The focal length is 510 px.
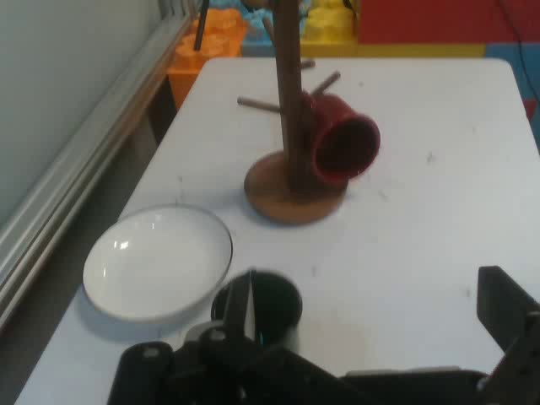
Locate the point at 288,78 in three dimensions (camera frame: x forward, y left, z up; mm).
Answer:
(606, -22, 146)

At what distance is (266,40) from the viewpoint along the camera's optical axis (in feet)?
4.304

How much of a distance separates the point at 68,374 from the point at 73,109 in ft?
1.933

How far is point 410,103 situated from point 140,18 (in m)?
0.734

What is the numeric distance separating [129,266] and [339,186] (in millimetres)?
307

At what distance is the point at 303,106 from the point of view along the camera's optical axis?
0.643 m

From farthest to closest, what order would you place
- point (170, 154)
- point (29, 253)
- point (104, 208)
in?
point (104, 208) → point (170, 154) → point (29, 253)

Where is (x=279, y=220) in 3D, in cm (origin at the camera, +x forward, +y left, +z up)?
(69.0, -1.2, -2.5)

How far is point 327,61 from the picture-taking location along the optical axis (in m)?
1.022

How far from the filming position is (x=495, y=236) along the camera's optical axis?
2.141 ft

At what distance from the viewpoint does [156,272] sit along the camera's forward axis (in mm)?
641

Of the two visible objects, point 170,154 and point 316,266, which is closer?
point 316,266

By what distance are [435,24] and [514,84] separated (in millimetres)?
368

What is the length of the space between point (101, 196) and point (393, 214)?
26.31 inches

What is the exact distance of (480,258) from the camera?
0.627 metres

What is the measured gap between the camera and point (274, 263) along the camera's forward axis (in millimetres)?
647

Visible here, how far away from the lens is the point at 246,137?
85.4 cm

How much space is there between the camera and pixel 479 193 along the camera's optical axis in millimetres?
712

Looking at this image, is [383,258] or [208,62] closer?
[383,258]

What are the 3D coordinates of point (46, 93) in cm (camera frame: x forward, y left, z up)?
(89.9, 39.1, 19.0)

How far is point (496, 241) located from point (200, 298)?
14.73 inches

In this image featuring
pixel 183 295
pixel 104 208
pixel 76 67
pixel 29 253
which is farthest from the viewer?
pixel 104 208
